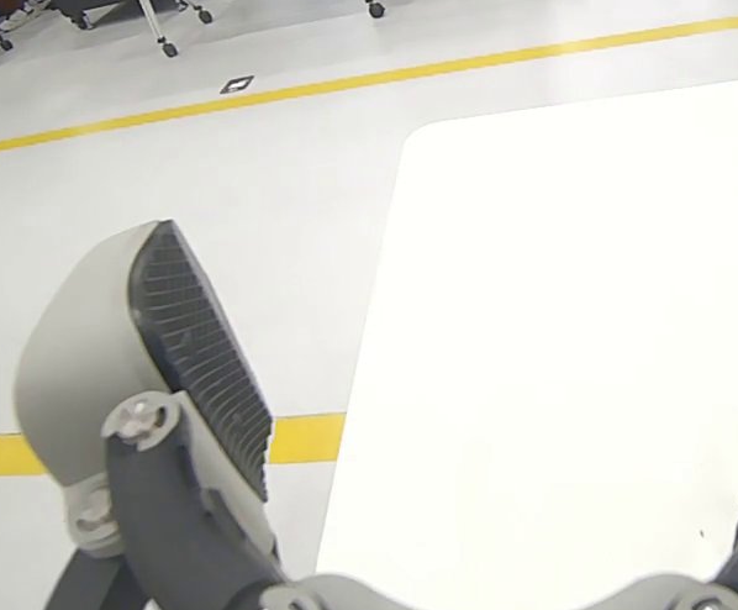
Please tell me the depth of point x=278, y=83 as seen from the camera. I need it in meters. 2.422
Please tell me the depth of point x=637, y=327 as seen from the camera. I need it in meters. 0.324
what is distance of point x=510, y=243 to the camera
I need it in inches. 15.8
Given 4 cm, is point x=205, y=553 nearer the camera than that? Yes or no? no
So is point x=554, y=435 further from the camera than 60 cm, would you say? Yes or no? no
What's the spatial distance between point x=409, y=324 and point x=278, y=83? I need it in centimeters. 225.7
